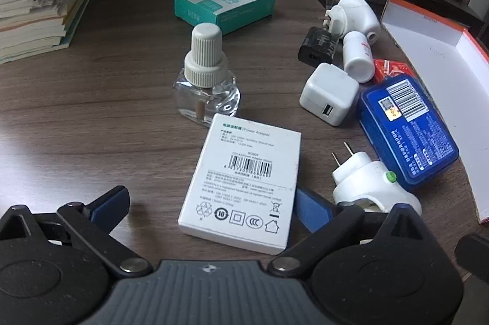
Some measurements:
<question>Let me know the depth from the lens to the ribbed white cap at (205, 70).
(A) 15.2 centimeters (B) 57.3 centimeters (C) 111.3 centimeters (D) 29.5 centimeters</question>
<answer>(A) 15.2 centimeters</answer>
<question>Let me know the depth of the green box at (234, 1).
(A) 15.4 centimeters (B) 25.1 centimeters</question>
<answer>(B) 25.1 centimeters</answer>
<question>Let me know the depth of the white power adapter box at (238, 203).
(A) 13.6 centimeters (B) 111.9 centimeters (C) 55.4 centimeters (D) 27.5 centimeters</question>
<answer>(A) 13.6 centimeters</answer>
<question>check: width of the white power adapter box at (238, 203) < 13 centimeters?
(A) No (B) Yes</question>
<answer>(B) Yes</answer>
